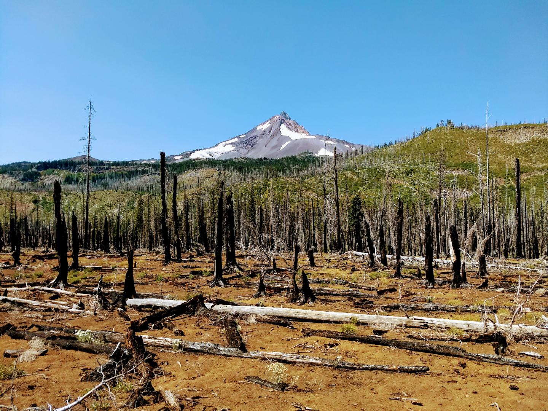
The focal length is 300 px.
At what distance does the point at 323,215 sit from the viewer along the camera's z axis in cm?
2900

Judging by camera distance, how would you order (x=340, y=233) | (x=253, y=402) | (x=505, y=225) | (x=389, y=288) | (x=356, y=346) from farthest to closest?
1. (x=505, y=225)
2. (x=340, y=233)
3. (x=389, y=288)
4. (x=356, y=346)
5. (x=253, y=402)

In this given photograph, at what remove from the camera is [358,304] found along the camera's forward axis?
12758 millimetres

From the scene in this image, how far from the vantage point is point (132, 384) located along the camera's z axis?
19.1 ft

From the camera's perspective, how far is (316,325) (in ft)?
32.9

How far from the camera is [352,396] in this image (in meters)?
5.59

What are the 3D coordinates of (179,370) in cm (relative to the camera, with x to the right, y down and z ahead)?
(-208, 363, 669)

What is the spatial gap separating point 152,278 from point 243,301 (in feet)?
31.3

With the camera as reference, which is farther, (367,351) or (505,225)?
(505,225)

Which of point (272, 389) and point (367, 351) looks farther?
point (367, 351)

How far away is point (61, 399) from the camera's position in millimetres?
5309

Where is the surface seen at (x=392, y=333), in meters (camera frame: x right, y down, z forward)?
(3.50, 3.78, 8.99)

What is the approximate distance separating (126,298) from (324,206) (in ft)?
58.5

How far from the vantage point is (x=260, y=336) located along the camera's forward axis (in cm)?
905

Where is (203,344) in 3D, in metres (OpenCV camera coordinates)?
(-1.78, 3.50, 7.67)

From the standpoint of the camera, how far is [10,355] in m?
7.15

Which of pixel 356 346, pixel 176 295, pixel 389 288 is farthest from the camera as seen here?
pixel 389 288

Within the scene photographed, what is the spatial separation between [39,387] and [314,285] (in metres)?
13.1

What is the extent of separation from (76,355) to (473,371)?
362 inches

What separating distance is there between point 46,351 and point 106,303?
3995mm

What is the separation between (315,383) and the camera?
19.9 ft

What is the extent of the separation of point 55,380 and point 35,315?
18.6ft

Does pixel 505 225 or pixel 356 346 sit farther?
pixel 505 225
